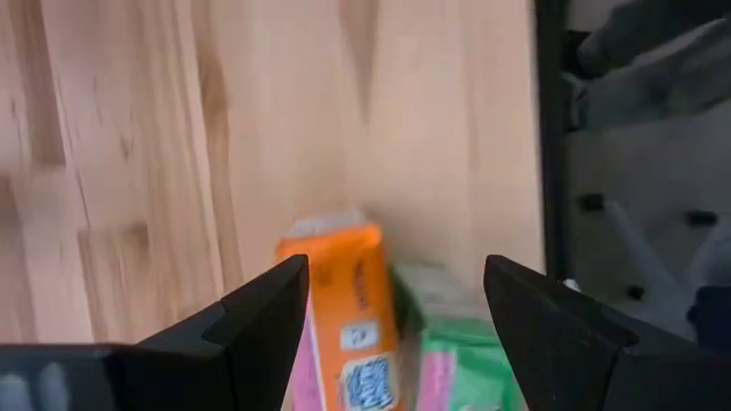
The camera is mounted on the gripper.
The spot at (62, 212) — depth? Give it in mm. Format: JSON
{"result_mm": 239}
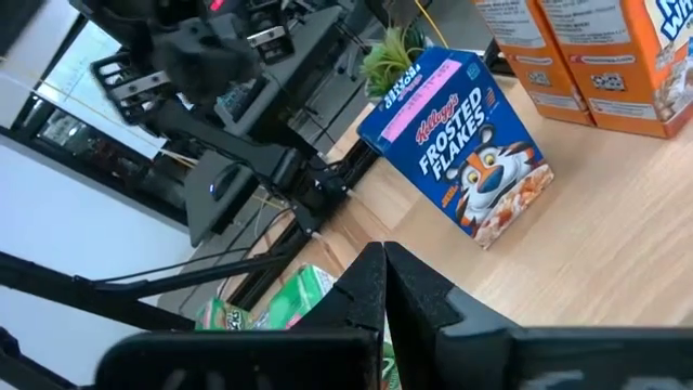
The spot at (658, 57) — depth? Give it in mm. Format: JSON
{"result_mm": 173}
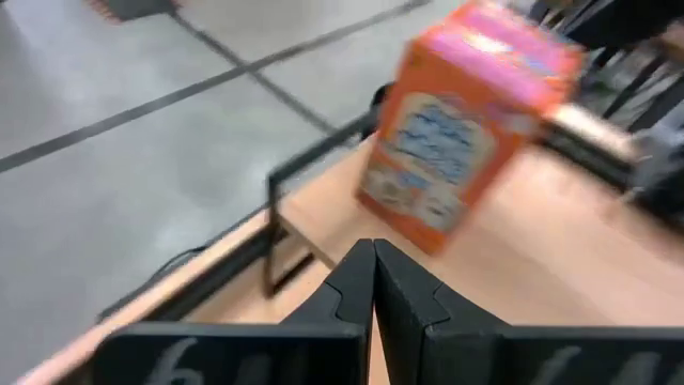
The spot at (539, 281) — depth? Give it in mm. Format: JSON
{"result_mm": 243}
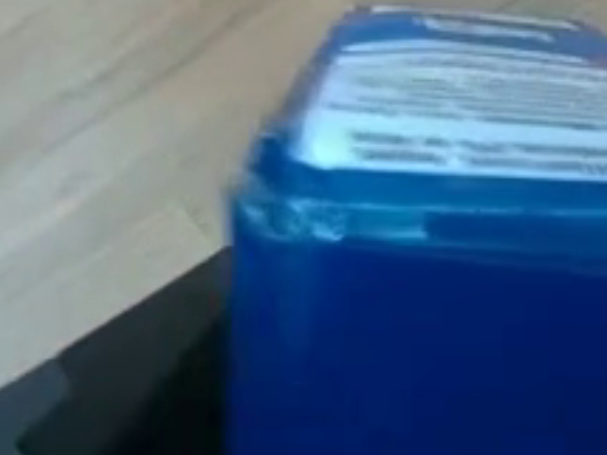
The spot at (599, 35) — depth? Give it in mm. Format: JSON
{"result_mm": 154}
